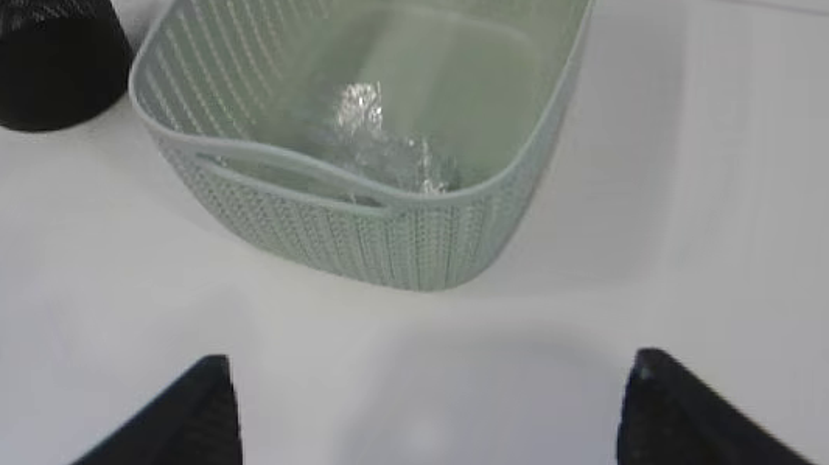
Question: Q: lateral offset of the plastic sheet at column 378, row 142 from the end effector's fingertips. Tell me briefly.
Answer: Close to 0.017 meters to the left.

Question: What is the depth gap between the gripper fingertips and the plastic sheet at column 378, row 142, along the approach direction only? Tell me briefly.
Answer: About 0.202 meters along the axis.

